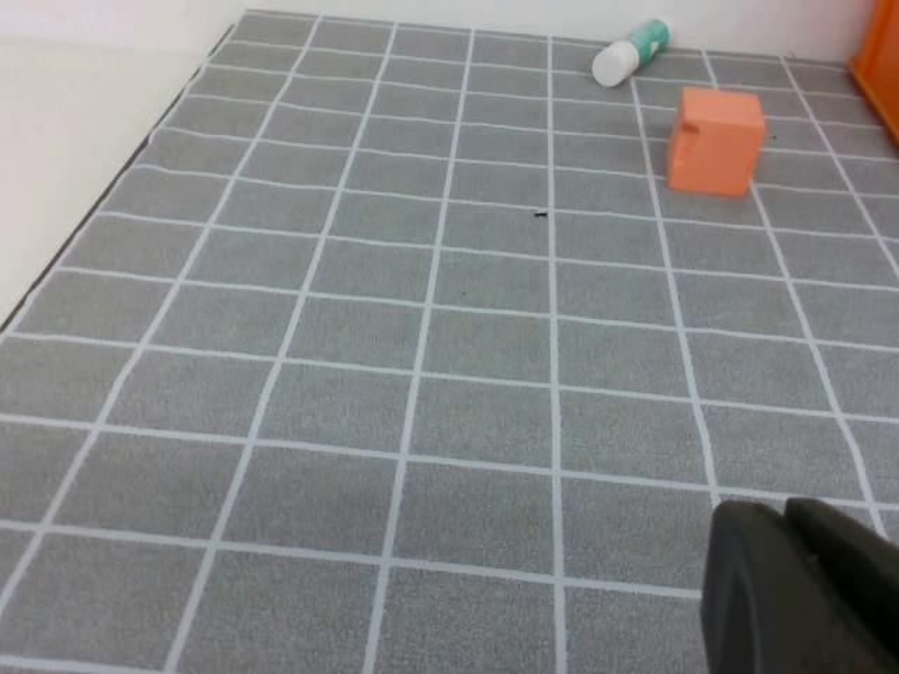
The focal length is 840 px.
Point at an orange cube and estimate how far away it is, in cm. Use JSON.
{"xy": [719, 125], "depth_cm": 39.3}
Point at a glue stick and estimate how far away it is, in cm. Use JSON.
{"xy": [622, 56], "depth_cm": 49.9}
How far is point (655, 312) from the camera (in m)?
0.341
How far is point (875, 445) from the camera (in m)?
0.289
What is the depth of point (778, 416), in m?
0.298
